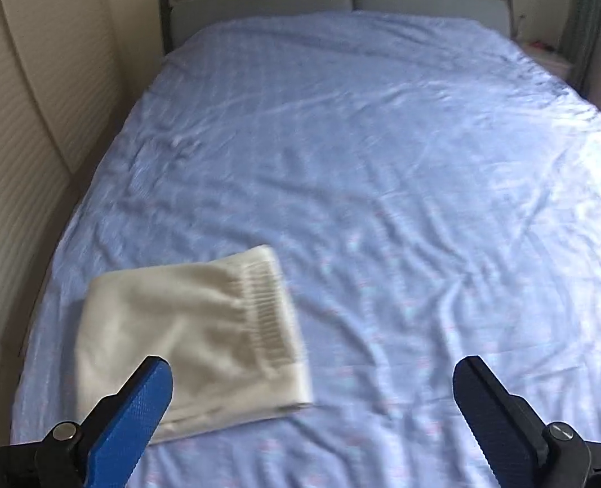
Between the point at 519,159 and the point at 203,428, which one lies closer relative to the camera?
the point at 203,428

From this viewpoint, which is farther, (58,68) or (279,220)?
(58,68)

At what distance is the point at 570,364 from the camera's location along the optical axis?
1.137 ft

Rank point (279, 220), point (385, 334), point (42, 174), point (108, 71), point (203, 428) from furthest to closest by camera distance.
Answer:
point (108, 71) > point (42, 174) > point (279, 220) > point (385, 334) > point (203, 428)

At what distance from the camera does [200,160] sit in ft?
2.326

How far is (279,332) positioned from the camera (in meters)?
0.408

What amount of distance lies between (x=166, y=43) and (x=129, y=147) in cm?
117.2

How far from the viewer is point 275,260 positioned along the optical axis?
1.641 ft

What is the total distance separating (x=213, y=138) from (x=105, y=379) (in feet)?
1.886

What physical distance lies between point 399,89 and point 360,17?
782mm

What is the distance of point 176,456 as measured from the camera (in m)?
0.331

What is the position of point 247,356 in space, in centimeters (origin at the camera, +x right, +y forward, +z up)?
(-6.4, 39.5, -13.4)

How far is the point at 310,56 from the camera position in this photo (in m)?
1.094

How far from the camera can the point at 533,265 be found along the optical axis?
17.68 inches

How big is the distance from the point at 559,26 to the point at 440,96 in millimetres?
1973

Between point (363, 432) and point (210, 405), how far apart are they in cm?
18.0

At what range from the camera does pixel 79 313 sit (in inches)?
18.52

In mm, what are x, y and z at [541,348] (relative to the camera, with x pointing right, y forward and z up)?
(325, 368, -138)

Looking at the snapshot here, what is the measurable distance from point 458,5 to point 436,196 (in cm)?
154.9

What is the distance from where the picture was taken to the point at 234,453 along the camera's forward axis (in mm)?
333

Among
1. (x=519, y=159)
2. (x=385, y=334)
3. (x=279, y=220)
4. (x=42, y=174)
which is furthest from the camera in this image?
(x=42, y=174)

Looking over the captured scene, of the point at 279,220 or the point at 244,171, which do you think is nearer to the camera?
the point at 279,220

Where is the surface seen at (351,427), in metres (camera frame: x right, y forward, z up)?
(0.056, 0.343, -0.204)
